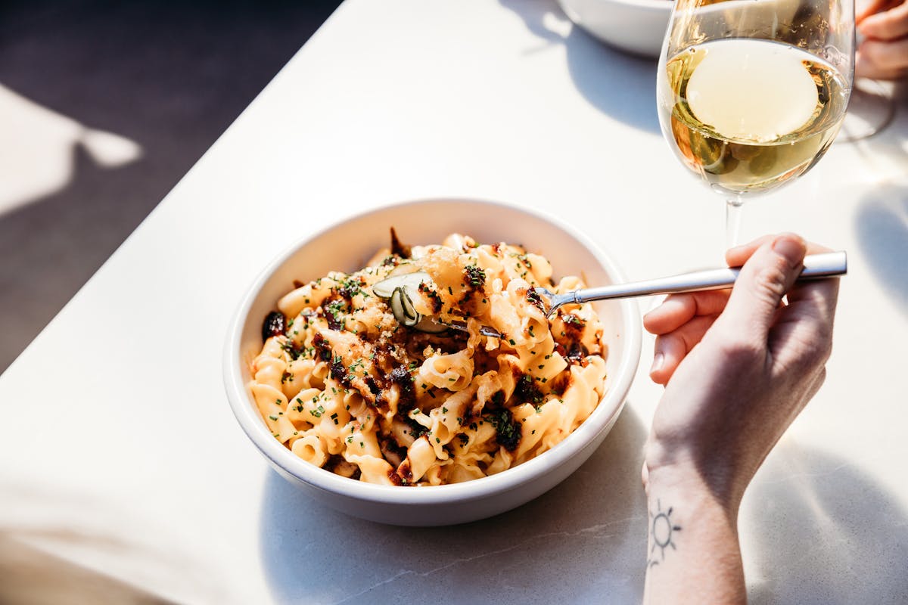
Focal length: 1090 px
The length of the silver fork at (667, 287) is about 18 cm.
